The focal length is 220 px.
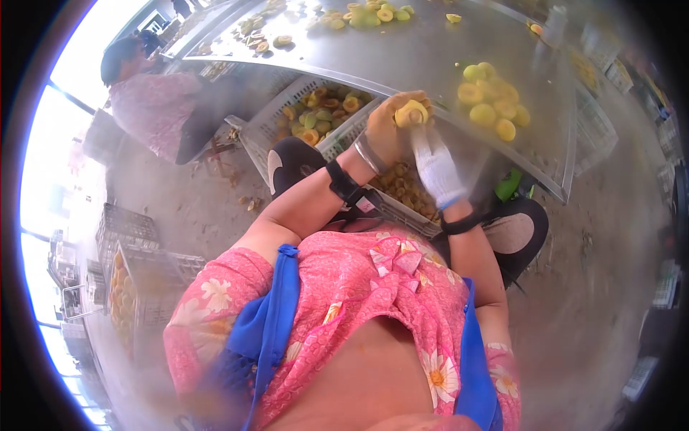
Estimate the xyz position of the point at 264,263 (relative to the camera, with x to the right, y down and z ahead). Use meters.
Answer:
(-0.094, 0.051, 0.211)

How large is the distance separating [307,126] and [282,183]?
12.66 inches

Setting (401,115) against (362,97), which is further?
(362,97)

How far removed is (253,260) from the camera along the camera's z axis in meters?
0.208

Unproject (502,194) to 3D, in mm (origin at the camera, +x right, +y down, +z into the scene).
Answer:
(525, -72, 657)

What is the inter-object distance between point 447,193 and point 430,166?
2.00 inches

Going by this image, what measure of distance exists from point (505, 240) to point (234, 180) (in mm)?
1148

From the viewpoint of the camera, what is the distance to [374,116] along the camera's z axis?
324 millimetres

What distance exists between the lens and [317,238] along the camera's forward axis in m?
0.286

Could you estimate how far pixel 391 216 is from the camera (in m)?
0.821

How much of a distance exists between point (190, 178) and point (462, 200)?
1447 millimetres

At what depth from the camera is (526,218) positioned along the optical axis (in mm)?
315

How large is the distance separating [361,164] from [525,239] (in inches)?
12.90

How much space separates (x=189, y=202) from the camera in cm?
103.9

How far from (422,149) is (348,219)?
17.4 cm

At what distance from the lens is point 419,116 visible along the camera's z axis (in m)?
0.348

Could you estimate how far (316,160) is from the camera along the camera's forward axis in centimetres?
51.3

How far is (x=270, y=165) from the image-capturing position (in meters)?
0.484

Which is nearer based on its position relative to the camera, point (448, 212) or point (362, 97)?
point (448, 212)

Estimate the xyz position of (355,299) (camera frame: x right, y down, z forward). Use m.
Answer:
(0.000, 0.081, 0.197)
